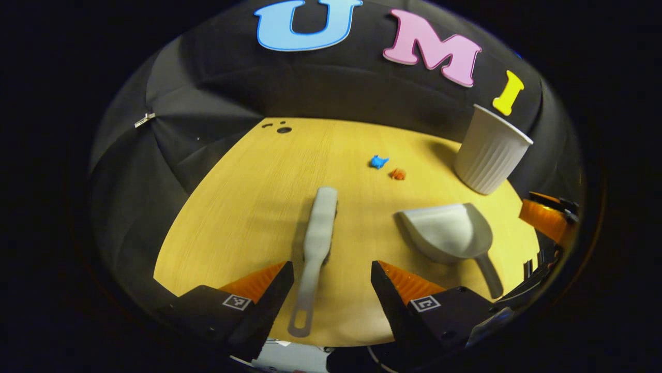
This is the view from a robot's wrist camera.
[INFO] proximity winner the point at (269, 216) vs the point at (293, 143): the point at (269, 216)
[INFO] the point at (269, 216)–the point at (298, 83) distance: 51.4 centimeters
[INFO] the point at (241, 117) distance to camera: 57.7 centimeters
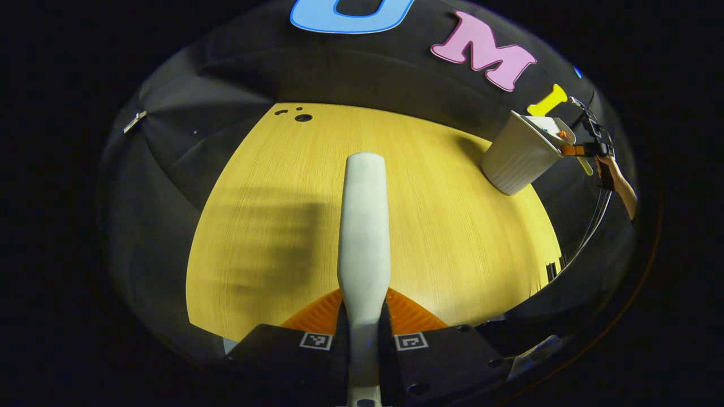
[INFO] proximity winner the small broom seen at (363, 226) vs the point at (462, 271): the small broom seen at (363, 226)
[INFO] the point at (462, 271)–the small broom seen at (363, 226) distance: 29.5 centimeters
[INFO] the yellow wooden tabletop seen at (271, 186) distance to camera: 32.5 centimeters
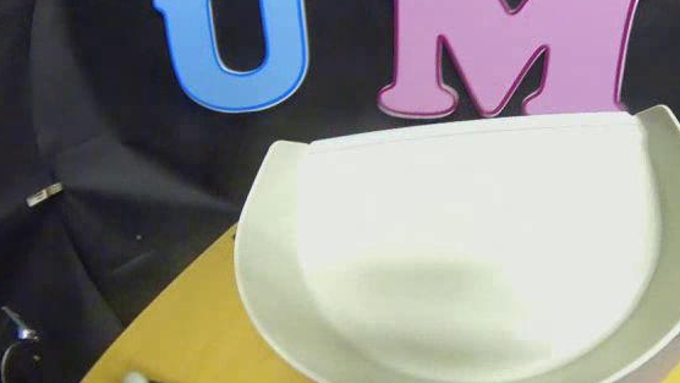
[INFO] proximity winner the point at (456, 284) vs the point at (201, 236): the point at (456, 284)
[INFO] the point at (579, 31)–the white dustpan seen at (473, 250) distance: 31.5 centimeters
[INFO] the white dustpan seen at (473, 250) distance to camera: 15.4 centimeters
